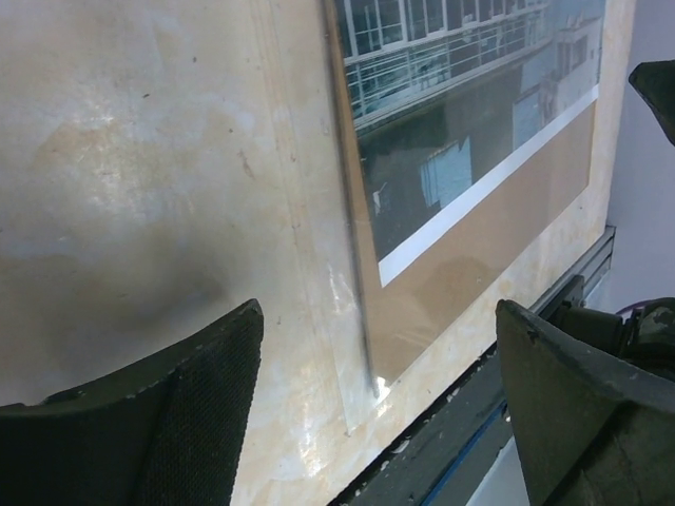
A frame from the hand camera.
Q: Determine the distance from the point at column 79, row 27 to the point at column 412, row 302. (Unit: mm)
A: 182 mm
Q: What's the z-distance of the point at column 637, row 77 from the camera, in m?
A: 0.262 m
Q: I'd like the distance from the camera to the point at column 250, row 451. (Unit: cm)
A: 17.7 cm
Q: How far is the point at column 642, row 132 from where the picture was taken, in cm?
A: 60.9 cm
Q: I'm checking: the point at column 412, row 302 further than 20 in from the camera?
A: no
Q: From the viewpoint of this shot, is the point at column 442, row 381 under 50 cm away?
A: yes
